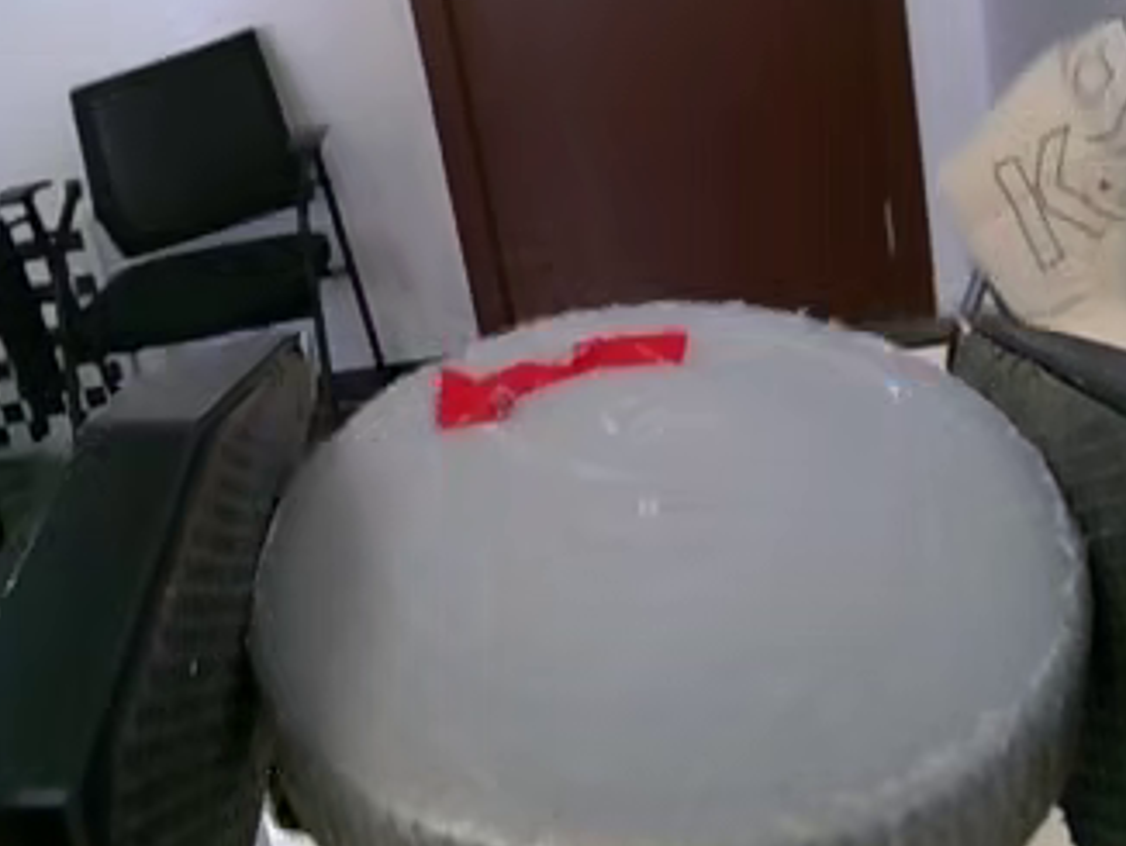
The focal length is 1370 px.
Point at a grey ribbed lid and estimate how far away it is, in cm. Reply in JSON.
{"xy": [671, 681], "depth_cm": 7.2}
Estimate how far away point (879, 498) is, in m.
0.08
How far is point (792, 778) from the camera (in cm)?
6.7
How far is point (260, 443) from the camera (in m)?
0.09
